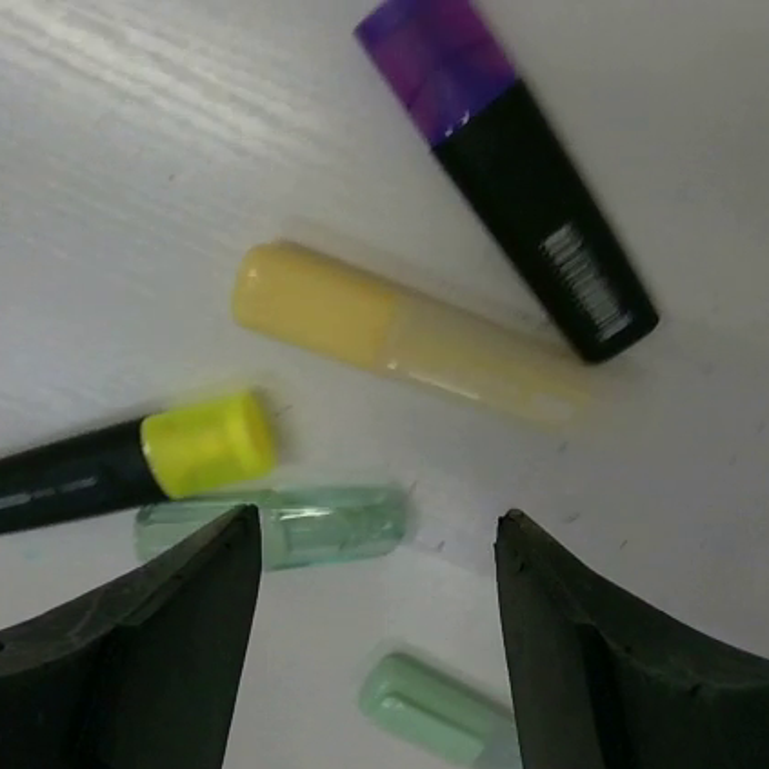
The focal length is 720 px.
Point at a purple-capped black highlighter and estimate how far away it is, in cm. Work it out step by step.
Pixel: (511, 160)
Edge pixels: (468, 199), (558, 140)
Size in the image = √((558 - 468)² + (199 - 140)²) = 108 px
True size ≈ 2.5 cm
Distance from the camera = focal length × true size / size in the image = 720 × 2.5 / 108 = 16.7 cm
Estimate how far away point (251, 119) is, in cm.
18.3
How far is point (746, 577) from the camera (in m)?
0.230
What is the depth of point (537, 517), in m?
0.225
